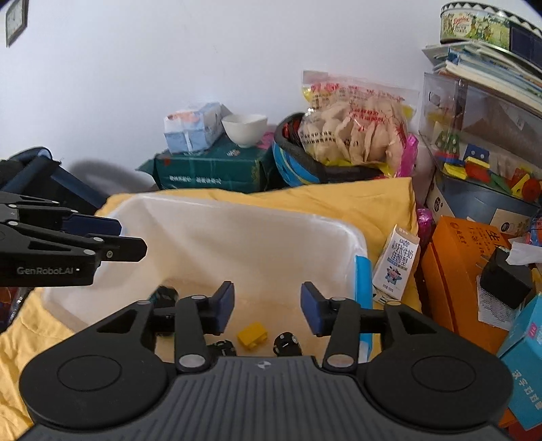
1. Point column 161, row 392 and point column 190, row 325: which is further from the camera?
point column 190, row 325
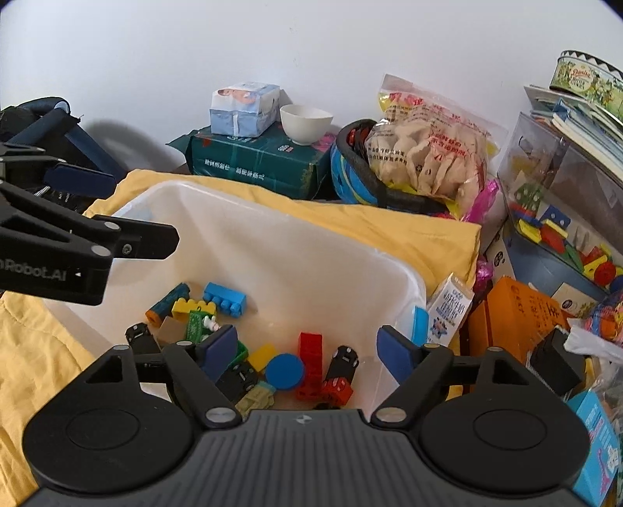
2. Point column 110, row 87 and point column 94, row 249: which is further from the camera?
point column 110, row 87
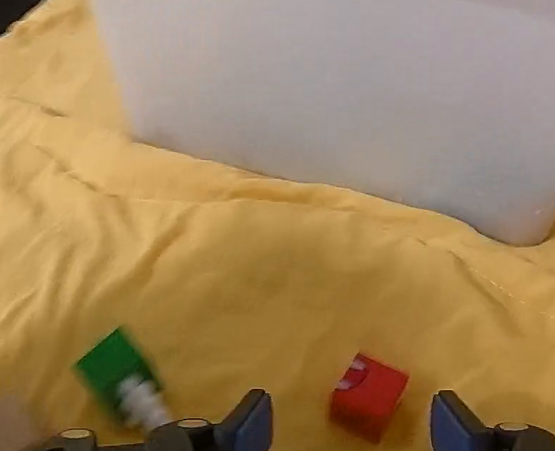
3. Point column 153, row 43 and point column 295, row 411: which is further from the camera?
point column 153, row 43
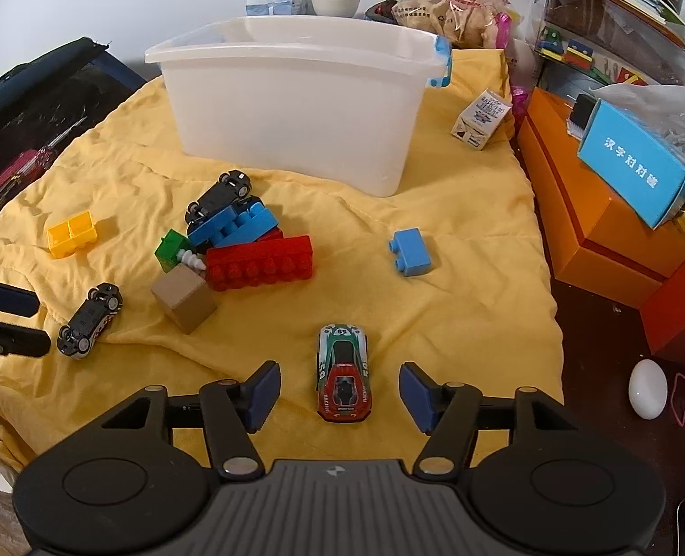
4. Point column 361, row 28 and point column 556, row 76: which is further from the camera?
point column 556, row 76
